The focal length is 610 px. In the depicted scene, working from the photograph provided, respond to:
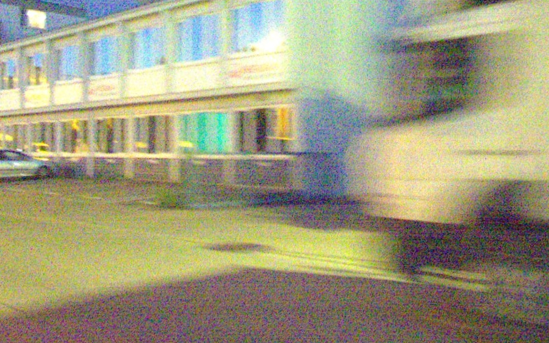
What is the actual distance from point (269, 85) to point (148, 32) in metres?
6.94

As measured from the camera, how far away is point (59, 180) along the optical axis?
28.9 m

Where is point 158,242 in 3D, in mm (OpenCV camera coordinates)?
(-2257, 1319, 11888)

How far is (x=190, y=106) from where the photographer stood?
22429 millimetres

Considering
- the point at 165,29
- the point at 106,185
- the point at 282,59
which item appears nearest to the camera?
the point at 282,59

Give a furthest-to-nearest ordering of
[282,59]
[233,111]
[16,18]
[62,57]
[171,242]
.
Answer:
[16,18]
[62,57]
[233,111]
[282,59]
[171,242]

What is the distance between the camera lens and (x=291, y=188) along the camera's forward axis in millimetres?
18261

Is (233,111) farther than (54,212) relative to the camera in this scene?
Yes

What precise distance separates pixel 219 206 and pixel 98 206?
14.2 feet

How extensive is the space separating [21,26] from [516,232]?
50.4 meters

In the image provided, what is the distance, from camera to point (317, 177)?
1933 cm

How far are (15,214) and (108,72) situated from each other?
1152 cm

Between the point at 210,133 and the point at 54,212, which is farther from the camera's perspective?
the point at 210,133

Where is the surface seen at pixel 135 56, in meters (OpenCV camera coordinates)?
(-5.81, -4.66, 25.10)

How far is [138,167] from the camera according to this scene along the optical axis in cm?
2468

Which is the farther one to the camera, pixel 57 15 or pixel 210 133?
pixel 57 15

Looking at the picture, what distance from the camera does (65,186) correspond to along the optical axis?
1056 inches

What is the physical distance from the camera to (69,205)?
19.3 meters

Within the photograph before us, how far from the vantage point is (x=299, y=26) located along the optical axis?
1873 cm

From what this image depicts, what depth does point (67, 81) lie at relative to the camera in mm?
28490

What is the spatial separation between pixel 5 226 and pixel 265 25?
455 inches

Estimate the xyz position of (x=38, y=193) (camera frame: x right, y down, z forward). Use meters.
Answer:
(-9.27, 0.84, 23.91)

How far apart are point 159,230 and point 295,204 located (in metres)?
5.87
